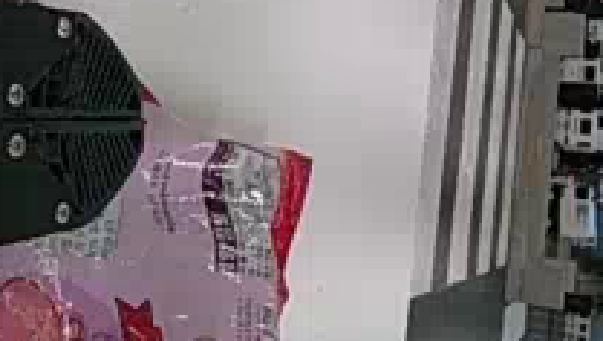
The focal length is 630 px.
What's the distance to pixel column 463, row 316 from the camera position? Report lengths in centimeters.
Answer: 456.3 centimeters
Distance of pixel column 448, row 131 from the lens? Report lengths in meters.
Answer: 3.709 meters
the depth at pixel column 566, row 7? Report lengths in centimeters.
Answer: 653.4 centimeters
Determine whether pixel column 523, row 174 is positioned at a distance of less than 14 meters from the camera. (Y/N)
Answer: Y
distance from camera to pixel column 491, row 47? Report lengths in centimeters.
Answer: 463.5 centimeters
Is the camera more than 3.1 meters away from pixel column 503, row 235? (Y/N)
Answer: Y
